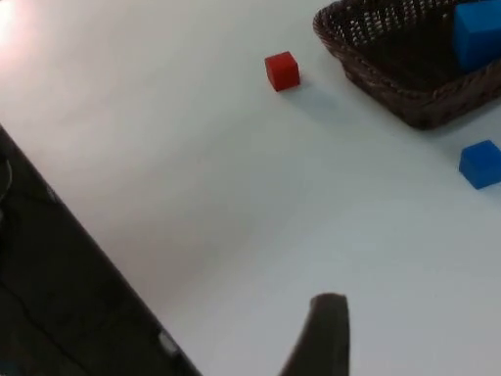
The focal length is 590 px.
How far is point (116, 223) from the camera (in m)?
0.538
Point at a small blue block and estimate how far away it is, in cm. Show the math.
Position in the image: (483, 165)
Edges: (477, 144), (491, 184)
Apparent size = sqrt((491 - 477)**2 + (184 - 144)**2) = 42 px
Real size ~ 3.7 cm
Depth = focal length * real size / apparent size = 590 * 3.7 / 42 = 52.0 cm
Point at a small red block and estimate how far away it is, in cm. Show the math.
Position in the image: (281, 66)
Edges: (278, 55), (288, 88)
Apparent size = sqrt((288 - 278)**2 + (88 - 55)**2) = 34 px
Real size ~ 3.8 cm
Depth = focal length * real size / apparent size = 590 * 3.8 / 34 = 65.9 cm
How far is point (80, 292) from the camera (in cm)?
135.9
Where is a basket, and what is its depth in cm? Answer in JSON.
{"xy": [387, 31], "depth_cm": 68.2}
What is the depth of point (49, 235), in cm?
148.5
